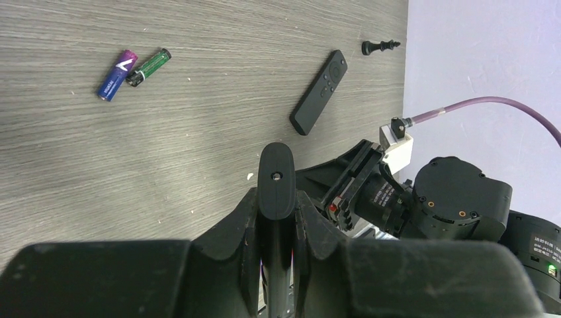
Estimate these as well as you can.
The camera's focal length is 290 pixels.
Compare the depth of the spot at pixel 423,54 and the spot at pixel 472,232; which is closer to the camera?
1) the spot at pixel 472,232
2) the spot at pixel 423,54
1
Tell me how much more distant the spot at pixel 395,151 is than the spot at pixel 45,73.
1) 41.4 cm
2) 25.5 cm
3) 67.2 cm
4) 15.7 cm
4
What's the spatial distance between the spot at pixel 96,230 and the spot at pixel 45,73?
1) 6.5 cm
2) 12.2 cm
2
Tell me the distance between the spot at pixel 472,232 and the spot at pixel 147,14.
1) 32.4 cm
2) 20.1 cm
1
